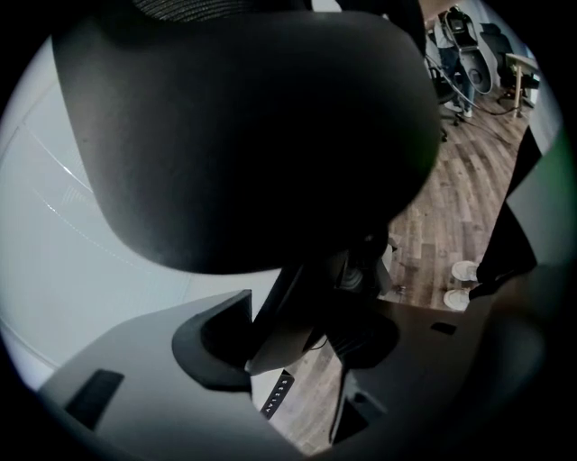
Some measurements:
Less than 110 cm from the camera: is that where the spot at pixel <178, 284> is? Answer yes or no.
Yes.
